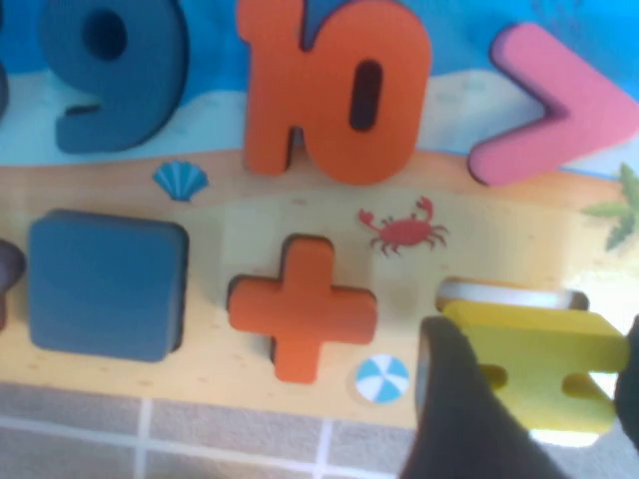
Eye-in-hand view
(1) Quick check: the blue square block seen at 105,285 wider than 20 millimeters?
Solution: Yes
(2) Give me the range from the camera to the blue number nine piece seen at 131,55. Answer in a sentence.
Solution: The image puts the blue number nine piece seen at 131,55 at a depth of 126 millimeters.
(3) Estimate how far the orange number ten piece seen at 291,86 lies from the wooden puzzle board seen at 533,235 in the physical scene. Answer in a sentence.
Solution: The Euclidean distance from the wooden puzzle board seen at 533,235 to the orange number ten piece seen at 291,86 measures 65 millimeters.
